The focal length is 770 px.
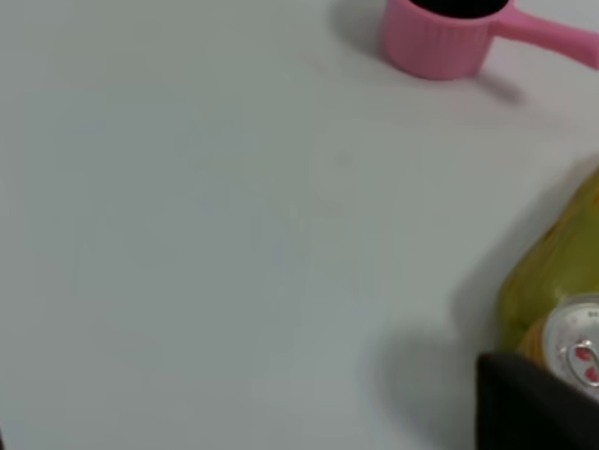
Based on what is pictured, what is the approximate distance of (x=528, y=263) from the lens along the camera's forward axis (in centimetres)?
45.8

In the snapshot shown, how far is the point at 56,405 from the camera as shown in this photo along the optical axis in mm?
400

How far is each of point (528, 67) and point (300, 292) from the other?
0.924 ft

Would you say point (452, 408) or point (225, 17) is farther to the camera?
point (225, 17)

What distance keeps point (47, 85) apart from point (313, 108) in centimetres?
19.0

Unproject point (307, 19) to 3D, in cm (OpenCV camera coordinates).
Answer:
(0.6, -16.5, 62.1)

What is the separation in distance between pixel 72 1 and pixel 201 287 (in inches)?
11.40

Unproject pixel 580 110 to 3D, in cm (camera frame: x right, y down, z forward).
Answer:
(20.7, -8.5, 58.3)

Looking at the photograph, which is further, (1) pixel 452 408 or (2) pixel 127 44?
(2) pixel 127 44

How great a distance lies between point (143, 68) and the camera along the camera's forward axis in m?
0.566

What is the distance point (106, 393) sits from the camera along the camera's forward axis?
407 millimetres

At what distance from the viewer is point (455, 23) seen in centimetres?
54.3

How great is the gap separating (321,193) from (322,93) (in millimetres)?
97

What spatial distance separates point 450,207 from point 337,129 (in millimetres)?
97

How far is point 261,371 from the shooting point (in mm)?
424

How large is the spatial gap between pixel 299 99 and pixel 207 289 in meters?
0.178

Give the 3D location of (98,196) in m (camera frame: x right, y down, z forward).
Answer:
(-0.127, -0.018, 0.488)

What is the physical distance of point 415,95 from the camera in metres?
0.577

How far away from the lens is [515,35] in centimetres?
54.9

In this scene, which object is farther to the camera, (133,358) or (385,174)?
(385,174)

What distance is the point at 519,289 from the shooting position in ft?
1.456

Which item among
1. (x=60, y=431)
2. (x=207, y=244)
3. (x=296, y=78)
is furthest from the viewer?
(x=296, y=78)

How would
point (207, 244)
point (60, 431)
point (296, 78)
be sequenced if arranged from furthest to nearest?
point (296, 78) > point (207, 244) > point (60, 431)
